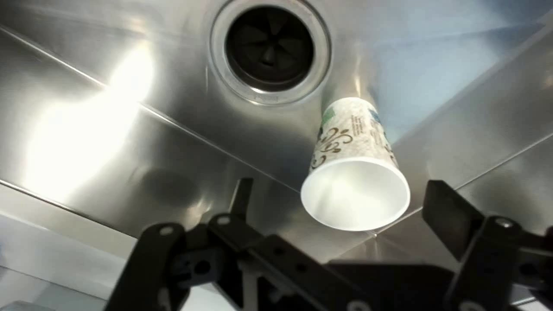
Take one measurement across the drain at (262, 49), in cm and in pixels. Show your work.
Real span: about 8.9 cm
Edges: (225, 49), (313, 49)
Apparent span = 313 - 225 = 88 px
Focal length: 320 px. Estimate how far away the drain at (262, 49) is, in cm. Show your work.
Distance = focal length * real span / apparent span = 320 * 8.9 / 88 = 32.4 cm
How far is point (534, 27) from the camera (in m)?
0.272
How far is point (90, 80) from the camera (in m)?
0.344
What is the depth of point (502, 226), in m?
0.112
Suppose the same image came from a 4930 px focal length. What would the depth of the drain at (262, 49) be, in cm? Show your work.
Distance = focal length * real span / apparent span = 4930 * 8.9 / 88 = 498.6 cm
